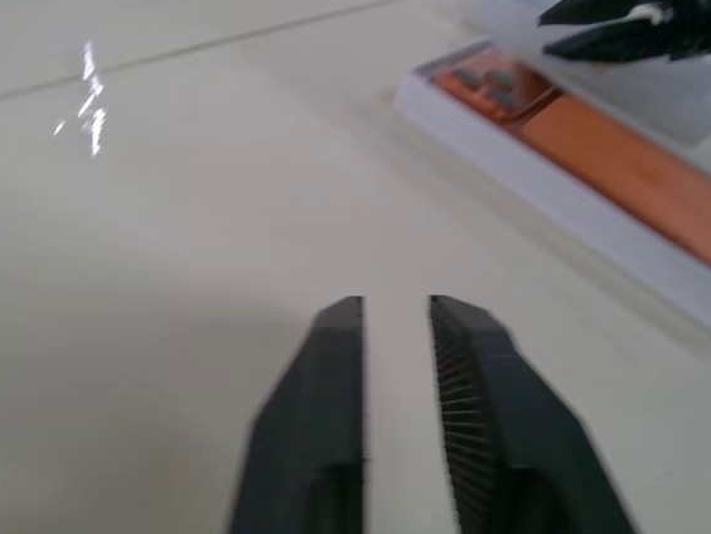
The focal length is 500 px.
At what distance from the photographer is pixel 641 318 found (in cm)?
18.4

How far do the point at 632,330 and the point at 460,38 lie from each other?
21.1 cm

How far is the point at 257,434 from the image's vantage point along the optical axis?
0.208 ft

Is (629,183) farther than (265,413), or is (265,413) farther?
(629,183)

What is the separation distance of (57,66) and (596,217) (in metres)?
0.219

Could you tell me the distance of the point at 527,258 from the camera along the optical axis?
18.8 centimetres

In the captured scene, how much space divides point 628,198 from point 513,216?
0.046 m

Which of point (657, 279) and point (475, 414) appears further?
point (657, 279)

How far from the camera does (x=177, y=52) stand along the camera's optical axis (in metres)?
0.213

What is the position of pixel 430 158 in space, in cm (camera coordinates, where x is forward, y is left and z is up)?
(21.4, -3.2, 4.7)

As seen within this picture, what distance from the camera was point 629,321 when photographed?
0.594ft

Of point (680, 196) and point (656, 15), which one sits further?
point (656, 15)

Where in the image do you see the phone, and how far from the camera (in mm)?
(628, 166), 219 mm

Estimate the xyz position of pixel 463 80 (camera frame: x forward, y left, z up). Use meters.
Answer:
(0.223, -0.048, 0.084)

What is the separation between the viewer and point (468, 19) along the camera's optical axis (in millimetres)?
333

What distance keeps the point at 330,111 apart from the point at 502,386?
173 millimetres

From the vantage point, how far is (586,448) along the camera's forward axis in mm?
62

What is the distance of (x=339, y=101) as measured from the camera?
0.732 feet
